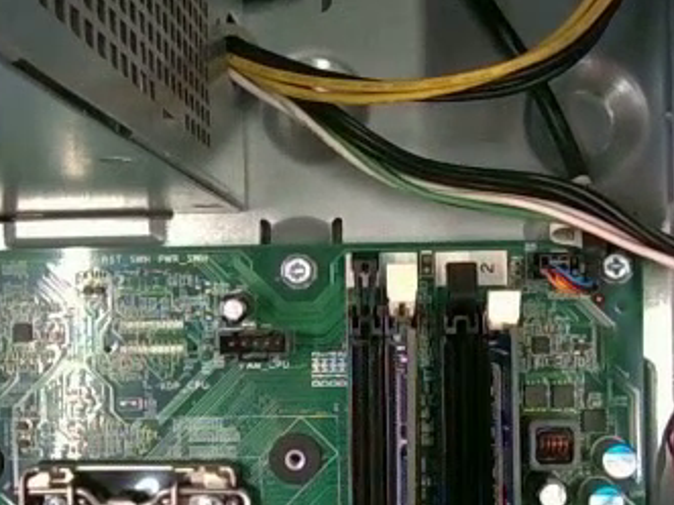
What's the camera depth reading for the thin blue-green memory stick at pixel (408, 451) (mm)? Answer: It's roughly 162 mm from the lens.
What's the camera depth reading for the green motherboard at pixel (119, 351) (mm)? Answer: It's roughly 188 mm from the lens.
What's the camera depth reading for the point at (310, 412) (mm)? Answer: It's roughly 184 mm from the lens.
